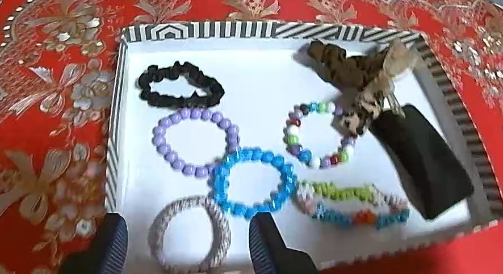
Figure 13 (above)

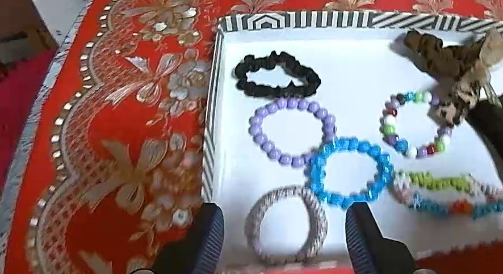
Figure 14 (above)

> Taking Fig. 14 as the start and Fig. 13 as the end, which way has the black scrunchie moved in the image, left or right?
left
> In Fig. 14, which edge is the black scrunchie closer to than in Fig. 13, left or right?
right
